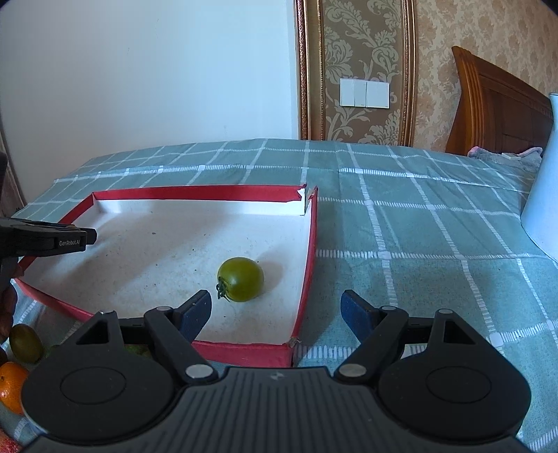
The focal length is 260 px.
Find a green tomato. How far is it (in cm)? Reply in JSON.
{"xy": [239, 276], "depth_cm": 18.6}
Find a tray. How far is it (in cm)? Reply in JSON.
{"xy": [163, 243], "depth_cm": 26.5}
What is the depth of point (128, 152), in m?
0.611
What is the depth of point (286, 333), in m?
0.175
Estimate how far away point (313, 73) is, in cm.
65.3
